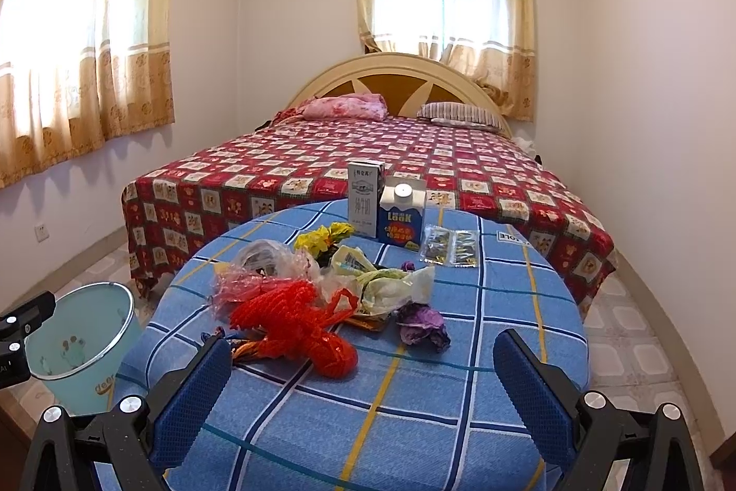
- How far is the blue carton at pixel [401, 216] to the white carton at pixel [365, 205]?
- A string stretched from the blue carton at pixel [401, 216] to the white carton at pixel [365, 205] would measure 0.069 metres.
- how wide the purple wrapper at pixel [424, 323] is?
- For the purple wrapper at pixel [424, 323], the width is 0.057 metres.
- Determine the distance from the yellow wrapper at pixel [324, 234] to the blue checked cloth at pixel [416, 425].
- Measured point to point, the yellow wrapper at pixel [324, 234] and the blue checked cloth are 0.276 metres apart.
